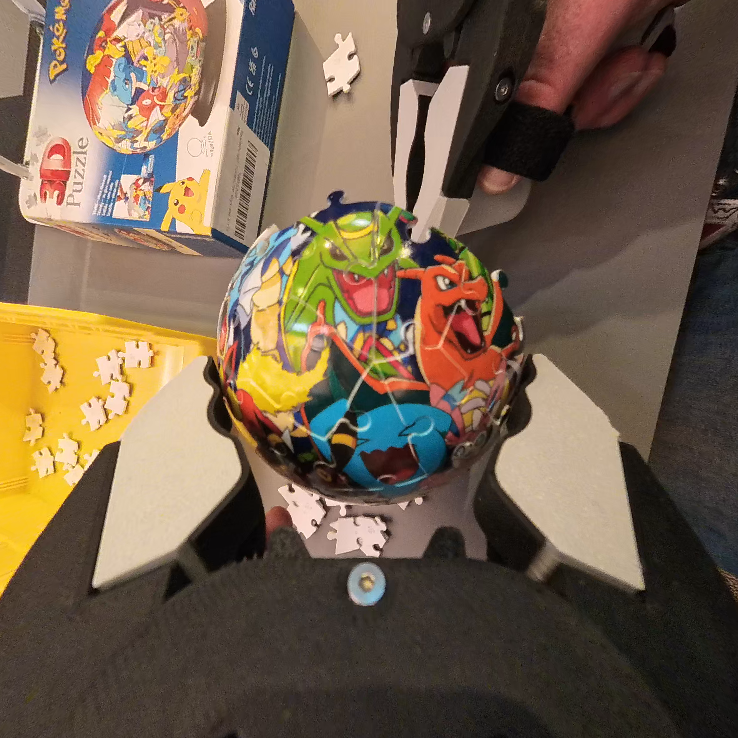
**Question:** Compute the norm of the vector from the spot at pixel x=379, y=55 to the spot at pixel x=389, y=378. Use m.
**Answer:** About 0.263 meters.

**Question:** Estimate how far from the lens the spot at pixel x=36, y=416 is. Use m.
**Answer:** About 0.329 meters.

**Question:** I want to know how far the spot at pixel x=379, y=55 is from the camera. Use m.
**Answer:** About 0.218 meters.

**Question:** I need to know which of the spot at pixel x=58, y=87 and the spot at pixel x=219, y=109 is farther from the camera.
**Answer:** The spot at pixel x=58, y=87.

**Question:** How far from the camera would you say the spot at pixel x=386, y=316 is, in m?
**Answer:** About 0.077 meters.

**Question:** Range to the spot at pixel x=341, y=454, in m?
**Answer:** About 0.084 meters.

**Question:** What's the depth to the spot at pixel x=389, y=378, in m?
**Answer:** About 0.078 meters.

